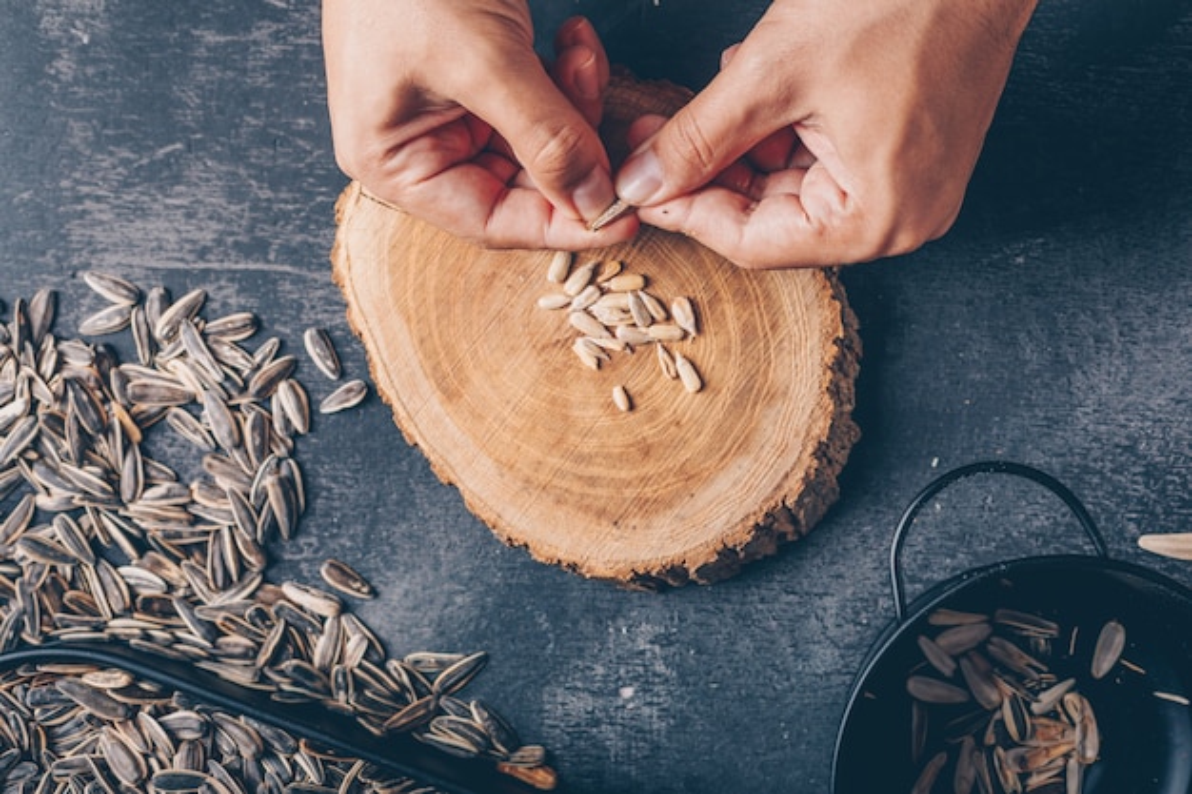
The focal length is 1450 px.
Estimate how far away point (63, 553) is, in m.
0.556
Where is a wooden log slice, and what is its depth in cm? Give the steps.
Position in the image: (568, 412)
Edge pixels: (336, 278), (838, 473)
Size in pixels = √((838 − 336)² + (473 − 278)²) = 539 px
Real size ≈ 17.8 cm
Distance from the camera = focal length × real size ÷ size in pixels = 1450 × 17.8 ÷ 539 = 47.9 cm
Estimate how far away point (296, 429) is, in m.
0.551
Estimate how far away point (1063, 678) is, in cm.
51.7
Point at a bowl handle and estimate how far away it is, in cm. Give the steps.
Position in the image: (962, 475)
Edge pixels: (892, 543), (1067, 488)
Size in pixels = √((1067 − 892)² + (543 − 488)²) = 183 px
Real size ≈ 5.8 cm
Distance from the camera = focal length × real size ÷ size in pixels = 1450 × 5.8 ÷ 183 = 46.0 cm
